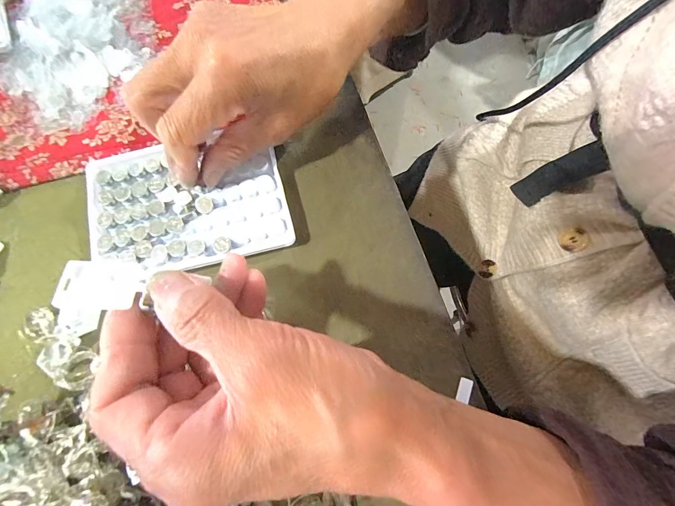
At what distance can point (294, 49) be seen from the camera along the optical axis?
17.3 cm

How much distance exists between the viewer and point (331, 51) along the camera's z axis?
0.182 meters

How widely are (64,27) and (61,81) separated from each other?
0.041 m

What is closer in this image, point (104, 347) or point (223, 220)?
point (104, 347)

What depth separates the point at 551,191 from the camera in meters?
0.276

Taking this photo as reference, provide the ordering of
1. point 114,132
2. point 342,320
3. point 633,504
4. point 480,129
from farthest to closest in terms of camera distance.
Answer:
point 480,129
point 114,132
point 342,320
point 633,504

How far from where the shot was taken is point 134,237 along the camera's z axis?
210 millimetres

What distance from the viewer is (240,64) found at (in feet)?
0.514

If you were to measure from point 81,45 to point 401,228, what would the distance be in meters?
0.272

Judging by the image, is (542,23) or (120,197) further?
(542,23)

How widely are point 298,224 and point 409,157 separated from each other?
93.0 cm

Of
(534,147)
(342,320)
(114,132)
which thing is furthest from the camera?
(534,147)

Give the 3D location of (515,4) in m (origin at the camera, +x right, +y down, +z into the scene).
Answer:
(0.142, -0.198, 0.257)

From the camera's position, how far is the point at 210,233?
0.213 meters

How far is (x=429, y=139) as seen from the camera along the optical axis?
106.2cm

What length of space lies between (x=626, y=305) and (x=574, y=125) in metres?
0.167

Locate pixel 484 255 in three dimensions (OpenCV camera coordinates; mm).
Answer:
(159, 3, 347)

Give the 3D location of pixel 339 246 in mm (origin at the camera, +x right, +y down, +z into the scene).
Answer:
(2, -4, 217)

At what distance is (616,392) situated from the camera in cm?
29.2

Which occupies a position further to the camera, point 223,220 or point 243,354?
point 223,220

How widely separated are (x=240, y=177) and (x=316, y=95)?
0.076m

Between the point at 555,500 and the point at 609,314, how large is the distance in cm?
18.8

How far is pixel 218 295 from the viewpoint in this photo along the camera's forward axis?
12.4 cm
